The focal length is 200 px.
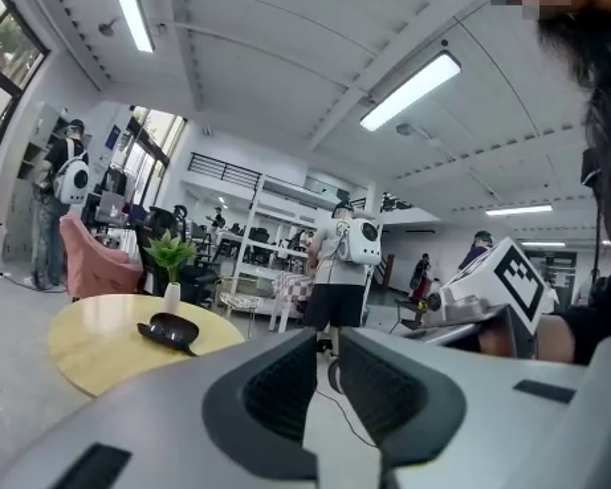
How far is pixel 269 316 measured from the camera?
2762mm

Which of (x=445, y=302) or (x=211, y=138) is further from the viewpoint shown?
(x=211, y=138)

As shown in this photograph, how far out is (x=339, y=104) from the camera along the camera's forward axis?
205.6cm

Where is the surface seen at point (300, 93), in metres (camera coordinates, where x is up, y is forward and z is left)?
(1.863, 2.102, 0.098)

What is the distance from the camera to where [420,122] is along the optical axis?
1987 mm

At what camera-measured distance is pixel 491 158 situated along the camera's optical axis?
1915 millimetres

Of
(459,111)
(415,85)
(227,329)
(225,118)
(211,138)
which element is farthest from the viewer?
(211,138)

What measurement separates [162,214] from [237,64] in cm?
190.3

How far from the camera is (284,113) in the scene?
2.586 meters

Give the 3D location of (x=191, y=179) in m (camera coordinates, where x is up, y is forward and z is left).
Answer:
(1.930, 5.551, 3.498)

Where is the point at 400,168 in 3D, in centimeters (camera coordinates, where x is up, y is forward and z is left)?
(139.7, 329.6, -175.2)

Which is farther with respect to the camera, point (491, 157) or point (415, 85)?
point (491, 157)

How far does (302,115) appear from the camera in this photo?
100.62 inches

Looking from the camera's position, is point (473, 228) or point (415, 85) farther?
point (473, 228)

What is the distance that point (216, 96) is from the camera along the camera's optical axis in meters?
2.406

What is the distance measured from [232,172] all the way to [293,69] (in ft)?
14.250

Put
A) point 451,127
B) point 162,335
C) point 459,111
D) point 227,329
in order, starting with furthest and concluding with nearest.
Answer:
point 451,127, point 459,111, point 227,329, point 162,335

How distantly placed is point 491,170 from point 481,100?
1502 mm

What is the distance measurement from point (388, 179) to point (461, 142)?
167.7cm

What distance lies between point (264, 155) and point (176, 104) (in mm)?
3107

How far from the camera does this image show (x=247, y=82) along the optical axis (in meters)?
2.063

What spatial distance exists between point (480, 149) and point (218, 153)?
649.3 cm

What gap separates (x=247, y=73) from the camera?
1.899 m
